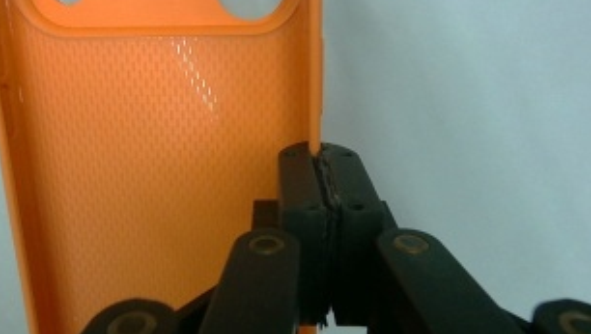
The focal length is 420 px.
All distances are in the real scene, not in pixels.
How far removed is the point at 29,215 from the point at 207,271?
0.041 m

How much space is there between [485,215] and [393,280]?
125 millimetres

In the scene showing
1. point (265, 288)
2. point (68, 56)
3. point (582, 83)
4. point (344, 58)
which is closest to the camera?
point (265, 288)

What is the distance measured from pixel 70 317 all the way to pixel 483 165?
152mm

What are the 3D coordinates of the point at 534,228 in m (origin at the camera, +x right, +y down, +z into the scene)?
(0.099, 0.026, 0.178)

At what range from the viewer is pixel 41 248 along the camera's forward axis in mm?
92

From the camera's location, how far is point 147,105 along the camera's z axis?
0.088 metres

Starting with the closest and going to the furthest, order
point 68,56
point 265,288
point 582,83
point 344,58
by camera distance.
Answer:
point 265,288, point 68,56, point 344,58, point 582,83

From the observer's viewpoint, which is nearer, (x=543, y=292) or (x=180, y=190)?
(x=180, y=190)

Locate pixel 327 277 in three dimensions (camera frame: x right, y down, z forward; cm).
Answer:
(0.6, 2.0, 7.6)

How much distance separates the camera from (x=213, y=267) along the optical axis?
0.100 meters

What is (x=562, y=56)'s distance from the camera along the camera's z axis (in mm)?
172

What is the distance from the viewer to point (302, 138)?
0.093 m

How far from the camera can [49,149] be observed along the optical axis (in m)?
0.088

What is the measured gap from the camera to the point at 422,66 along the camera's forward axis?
0.161 metres

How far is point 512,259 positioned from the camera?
0.177 metres

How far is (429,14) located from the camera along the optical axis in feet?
0.524

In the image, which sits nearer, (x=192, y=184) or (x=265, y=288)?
(x=265, y=288)

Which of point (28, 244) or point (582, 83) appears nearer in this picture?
point (28, 244)

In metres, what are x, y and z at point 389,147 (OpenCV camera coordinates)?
(0.036, -0.007, 0.162)

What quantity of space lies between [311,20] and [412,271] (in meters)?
0.050

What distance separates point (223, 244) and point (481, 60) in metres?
0.127

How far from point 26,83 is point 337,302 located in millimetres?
76
